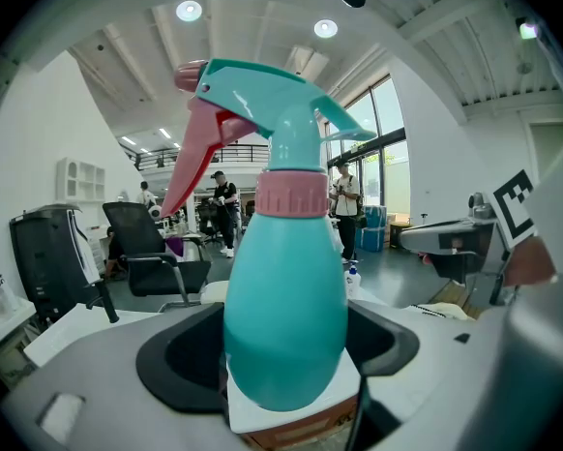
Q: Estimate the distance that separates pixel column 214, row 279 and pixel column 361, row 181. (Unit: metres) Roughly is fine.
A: 4.4 m
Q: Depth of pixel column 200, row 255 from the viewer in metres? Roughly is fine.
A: 1.1 m
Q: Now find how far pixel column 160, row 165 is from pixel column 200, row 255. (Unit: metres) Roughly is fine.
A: 6.3 m
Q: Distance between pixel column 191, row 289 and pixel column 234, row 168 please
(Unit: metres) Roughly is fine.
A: 5.2 m
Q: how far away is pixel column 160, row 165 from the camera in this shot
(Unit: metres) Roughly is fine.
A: 4.7 m
